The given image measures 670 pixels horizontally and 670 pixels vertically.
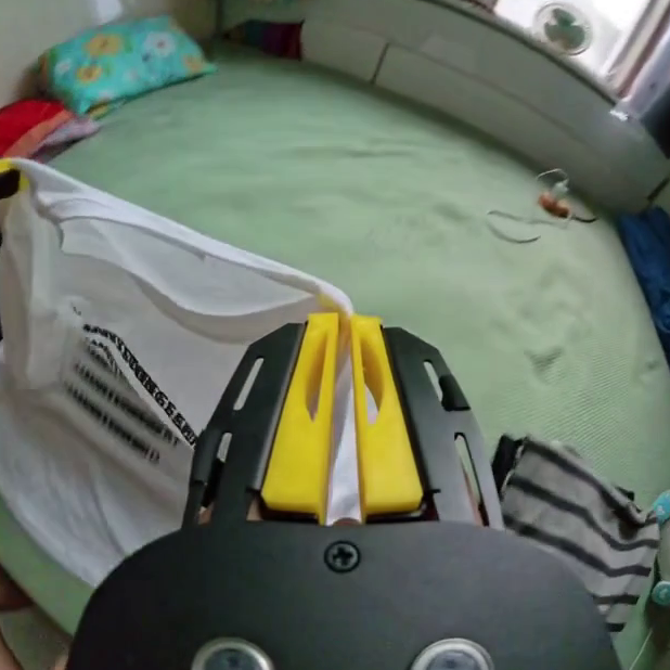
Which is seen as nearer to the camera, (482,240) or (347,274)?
(347,274)

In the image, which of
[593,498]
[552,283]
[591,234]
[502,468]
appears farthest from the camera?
[591,234]

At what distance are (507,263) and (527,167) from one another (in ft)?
2.236

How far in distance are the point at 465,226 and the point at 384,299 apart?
0.300 metres

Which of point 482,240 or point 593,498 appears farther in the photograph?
point 482,240

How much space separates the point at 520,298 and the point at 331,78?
100.0cm

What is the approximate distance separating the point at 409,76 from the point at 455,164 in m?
0.537

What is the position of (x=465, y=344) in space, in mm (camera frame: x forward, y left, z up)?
(384, -175, -13)

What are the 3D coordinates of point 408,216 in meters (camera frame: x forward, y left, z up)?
(0.516, -0.131, 0.216)

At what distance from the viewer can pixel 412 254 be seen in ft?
1.507

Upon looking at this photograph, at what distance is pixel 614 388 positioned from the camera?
15.94 inches

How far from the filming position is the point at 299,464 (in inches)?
2.68

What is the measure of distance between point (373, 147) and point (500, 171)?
1.396ft

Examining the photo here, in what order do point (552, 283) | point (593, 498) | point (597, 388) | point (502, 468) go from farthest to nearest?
point (552, 283), point (597, 388), point (502, 468), point (593, 498)

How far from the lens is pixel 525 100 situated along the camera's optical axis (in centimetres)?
77.0

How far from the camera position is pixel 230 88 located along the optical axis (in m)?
0.678

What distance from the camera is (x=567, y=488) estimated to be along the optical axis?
19.4 centimetres

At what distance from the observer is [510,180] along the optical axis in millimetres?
734

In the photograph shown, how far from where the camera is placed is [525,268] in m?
0.517

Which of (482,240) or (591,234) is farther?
(591,234)

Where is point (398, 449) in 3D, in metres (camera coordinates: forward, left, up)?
(0.070, -0.015, -0.028)

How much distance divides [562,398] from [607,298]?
16.06 inches

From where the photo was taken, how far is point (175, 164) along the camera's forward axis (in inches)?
18.20
